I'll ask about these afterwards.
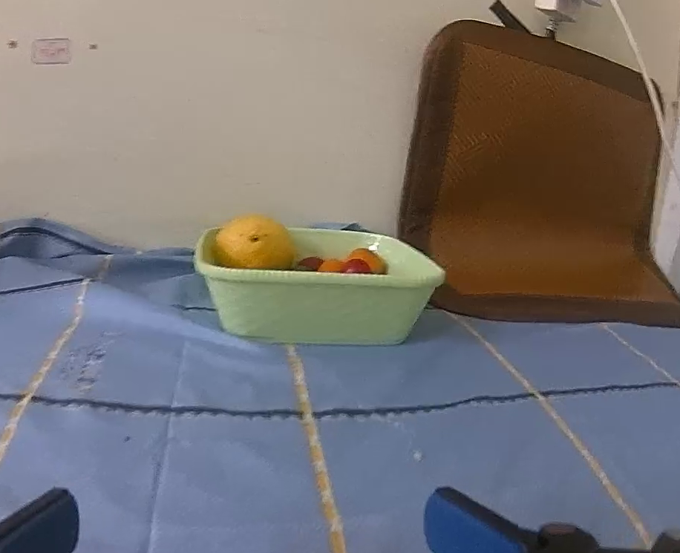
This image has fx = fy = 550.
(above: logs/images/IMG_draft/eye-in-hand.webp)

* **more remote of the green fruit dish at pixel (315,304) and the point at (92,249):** The point at (92,249).
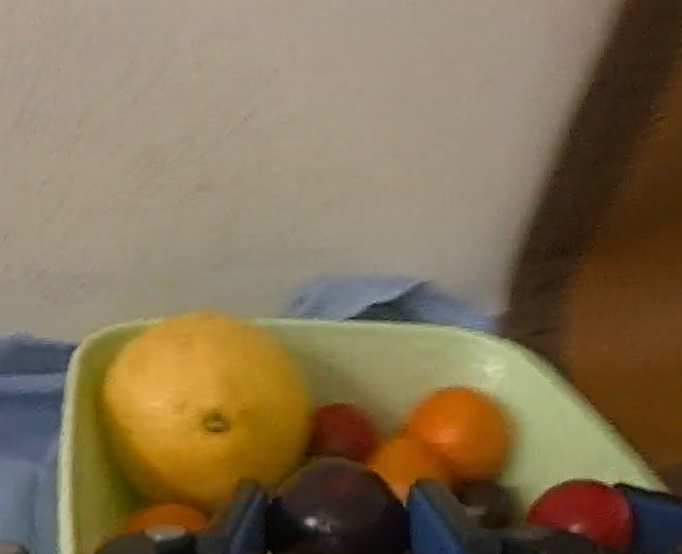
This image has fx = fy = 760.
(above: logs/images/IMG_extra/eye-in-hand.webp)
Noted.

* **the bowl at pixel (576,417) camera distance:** 256 millimetres.
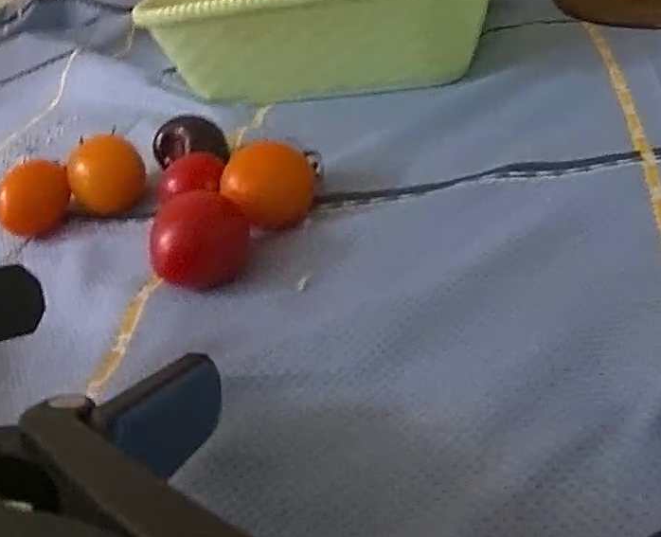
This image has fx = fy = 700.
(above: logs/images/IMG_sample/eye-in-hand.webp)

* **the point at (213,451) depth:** 160 millimetres.
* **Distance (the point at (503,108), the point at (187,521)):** 228 millimetres.
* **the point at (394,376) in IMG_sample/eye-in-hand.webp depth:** 166 millimetres.
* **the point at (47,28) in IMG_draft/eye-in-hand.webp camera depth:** 417 millimetres.
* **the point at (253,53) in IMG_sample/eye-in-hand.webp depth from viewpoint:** 293 millimetres.
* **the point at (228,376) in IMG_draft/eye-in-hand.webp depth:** 316 millimetres.
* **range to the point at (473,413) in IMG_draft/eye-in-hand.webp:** 309 millimetres.
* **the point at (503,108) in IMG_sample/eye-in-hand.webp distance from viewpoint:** 263 millimetres.
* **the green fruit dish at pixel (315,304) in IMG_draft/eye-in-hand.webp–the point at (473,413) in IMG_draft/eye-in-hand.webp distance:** 121 millimetres.
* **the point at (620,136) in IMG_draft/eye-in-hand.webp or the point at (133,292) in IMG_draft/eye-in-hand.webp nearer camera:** The point at (133,292) in IMG_draft/eye-in-hand.webp.
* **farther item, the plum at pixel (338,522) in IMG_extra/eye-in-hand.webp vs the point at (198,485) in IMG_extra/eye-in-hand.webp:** The point at (198,485) in IMG_extra/eye-in-hand.webp.
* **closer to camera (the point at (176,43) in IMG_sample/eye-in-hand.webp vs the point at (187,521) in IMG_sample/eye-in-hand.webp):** The point at (187,521) in IMG_sample/eye-in-hand.webp.
